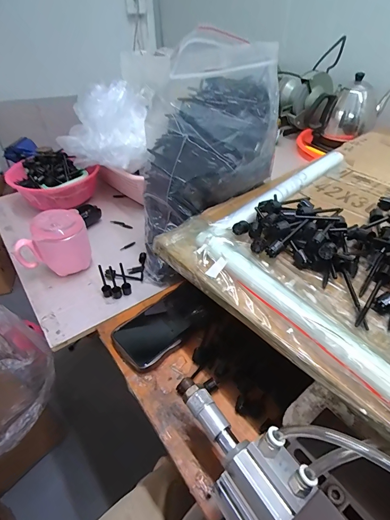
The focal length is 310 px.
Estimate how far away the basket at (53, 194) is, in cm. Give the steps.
Edge pixels: (4, 177), (96, 185)
Real size ≈ 20.4 cm
Size in the image = √((96 - 4)² + (185 - 177)²) = 92 px
Distance from the camera = focal length · real size / size in the image = 310 · 20.4 / 92 = 68.7 cm
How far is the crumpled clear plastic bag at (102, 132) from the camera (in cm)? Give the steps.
Edge pixels: (121, 79), (121, 170)
Real size ≈ 18.2 cm
Size in the image = 170 - 79 = 91 px
Distance from the camera = focal length · real size / size in the image = 310 · 18.2 / 91 = 62.0 cm
